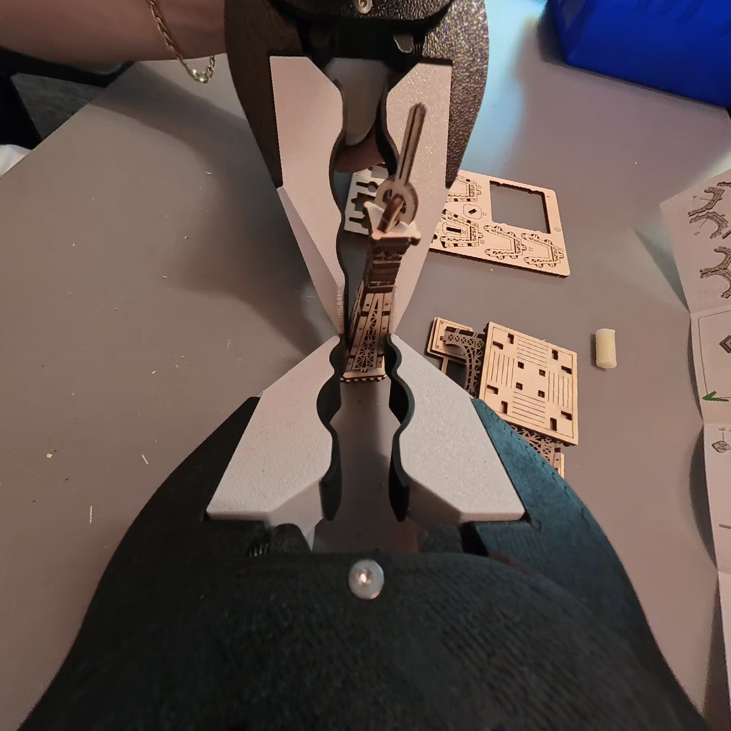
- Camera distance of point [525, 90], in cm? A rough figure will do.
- Depth: 32 cm.
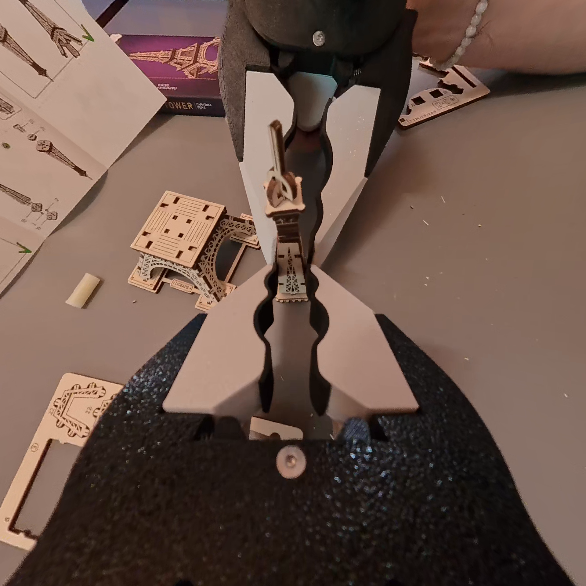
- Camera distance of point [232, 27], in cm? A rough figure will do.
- Depth: 12 cm.
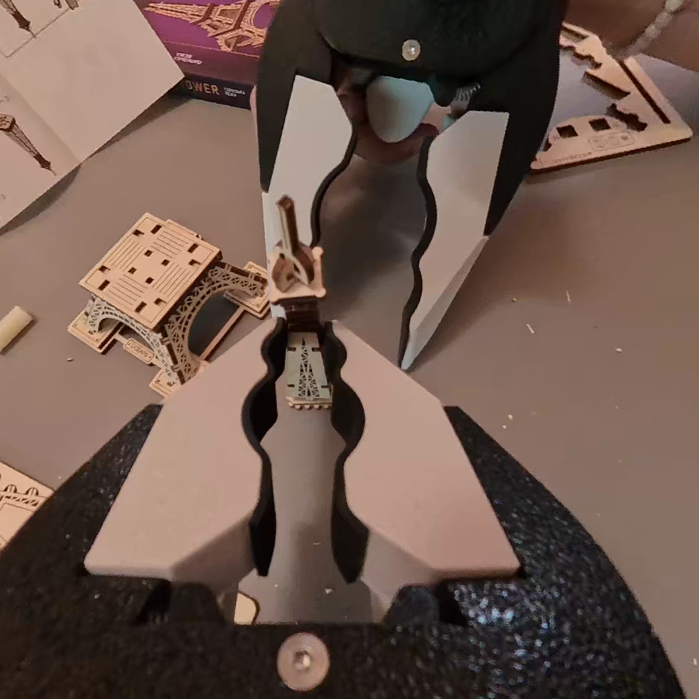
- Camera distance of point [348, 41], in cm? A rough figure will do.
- Depth: 15 cm.
